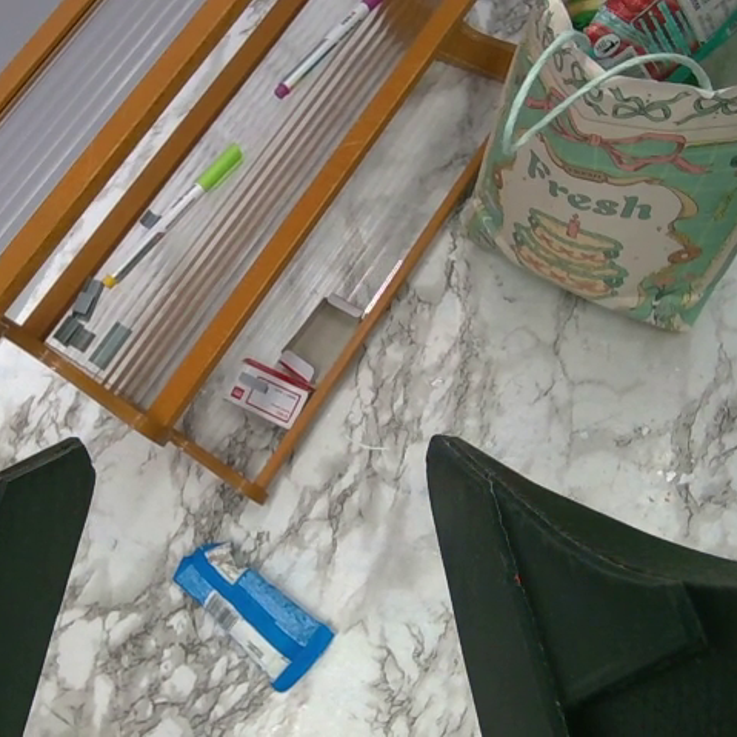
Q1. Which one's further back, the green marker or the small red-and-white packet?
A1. the small red-and-white packet

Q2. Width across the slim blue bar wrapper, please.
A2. about 5.6 cm

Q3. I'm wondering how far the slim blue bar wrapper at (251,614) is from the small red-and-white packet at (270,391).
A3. about 18.3 cm

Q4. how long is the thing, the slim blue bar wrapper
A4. about 13.0 cm

